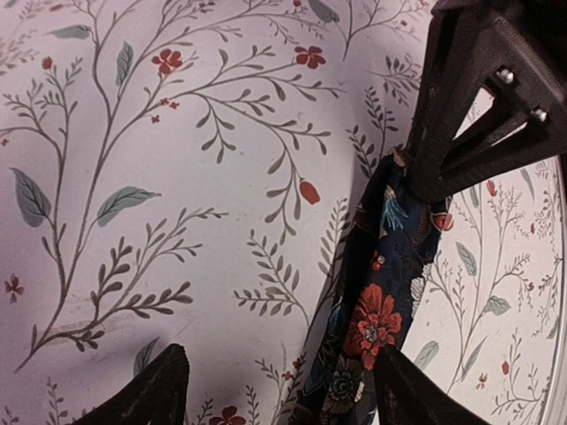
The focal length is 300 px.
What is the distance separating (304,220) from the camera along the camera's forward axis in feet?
0.414

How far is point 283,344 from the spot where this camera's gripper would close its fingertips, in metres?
0.017

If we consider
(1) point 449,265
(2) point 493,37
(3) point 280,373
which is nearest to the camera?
(2) point 493,37

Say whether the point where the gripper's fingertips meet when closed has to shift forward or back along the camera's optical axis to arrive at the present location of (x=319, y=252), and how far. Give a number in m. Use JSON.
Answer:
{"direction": "forward", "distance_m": 0.030}

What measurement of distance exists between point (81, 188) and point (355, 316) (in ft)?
0.392

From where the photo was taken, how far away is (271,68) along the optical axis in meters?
0.143

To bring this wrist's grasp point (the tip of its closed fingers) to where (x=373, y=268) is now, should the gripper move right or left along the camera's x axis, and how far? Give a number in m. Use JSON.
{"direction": "right", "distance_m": 0.035}

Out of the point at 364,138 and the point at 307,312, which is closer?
the point at 307,312

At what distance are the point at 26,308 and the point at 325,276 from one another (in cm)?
12.6

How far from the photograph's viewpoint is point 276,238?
0.397ft

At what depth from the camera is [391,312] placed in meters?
0.109

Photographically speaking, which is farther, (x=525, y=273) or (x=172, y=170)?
(x=525, y=273)

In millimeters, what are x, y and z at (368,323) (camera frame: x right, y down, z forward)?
(33, 44, 105)

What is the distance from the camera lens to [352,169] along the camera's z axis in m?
0.139

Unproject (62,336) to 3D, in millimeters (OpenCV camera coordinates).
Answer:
(-84, 50, 89)

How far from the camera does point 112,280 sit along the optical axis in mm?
100

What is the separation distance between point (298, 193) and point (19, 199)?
0.124 m

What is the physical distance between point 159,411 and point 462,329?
5.83 inches

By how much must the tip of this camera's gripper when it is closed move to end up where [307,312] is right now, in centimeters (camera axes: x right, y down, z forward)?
(1.1, -1.0, 2.3)

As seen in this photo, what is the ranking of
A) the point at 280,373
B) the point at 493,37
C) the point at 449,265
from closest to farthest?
the point at 493,37 < the point at 280,373 < the point at 449,265

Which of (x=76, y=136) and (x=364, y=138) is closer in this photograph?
(x=76, y=136)

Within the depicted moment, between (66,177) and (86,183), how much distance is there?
0.011 metres

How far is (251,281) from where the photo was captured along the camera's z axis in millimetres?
114

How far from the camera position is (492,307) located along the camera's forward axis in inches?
5.62

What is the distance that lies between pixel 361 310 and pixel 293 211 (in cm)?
4.9

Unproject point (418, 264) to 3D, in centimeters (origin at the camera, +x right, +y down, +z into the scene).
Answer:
(5.9, 2.4, 11.9)

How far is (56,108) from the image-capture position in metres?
0.109
